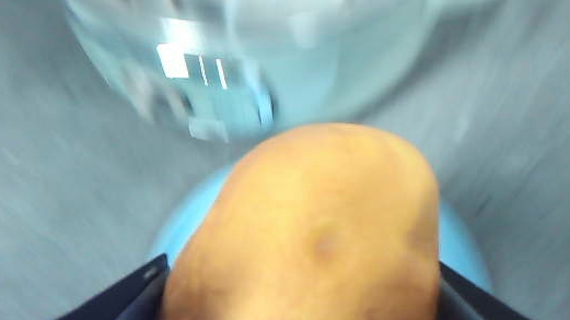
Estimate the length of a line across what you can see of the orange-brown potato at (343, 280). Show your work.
True span ~ 5.6 cm
Edges: (169, 280), (438, 280)
Span in pixels = 438 - 169 = 269 px
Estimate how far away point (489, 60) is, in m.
0.353
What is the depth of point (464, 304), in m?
0.102
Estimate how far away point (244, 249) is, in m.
0.091
